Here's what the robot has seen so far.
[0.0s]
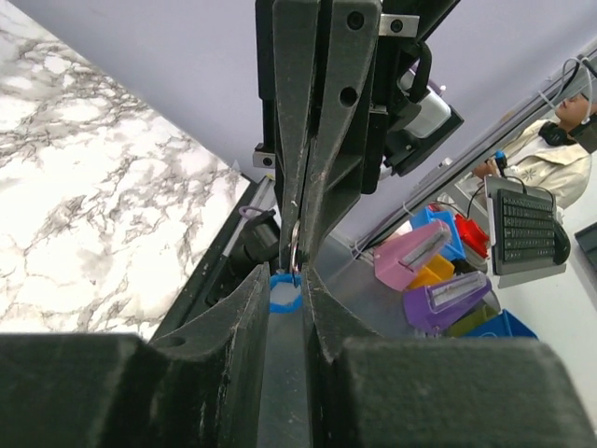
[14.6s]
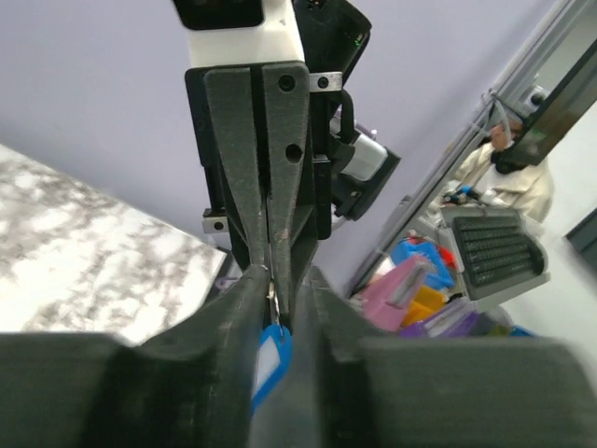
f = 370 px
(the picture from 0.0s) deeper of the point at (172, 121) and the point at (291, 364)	The point at (172, 121)
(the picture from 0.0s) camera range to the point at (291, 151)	16.7 cm
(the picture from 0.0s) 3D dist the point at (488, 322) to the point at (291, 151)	248.7 cm
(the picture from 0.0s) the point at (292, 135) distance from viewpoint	16.8 cm
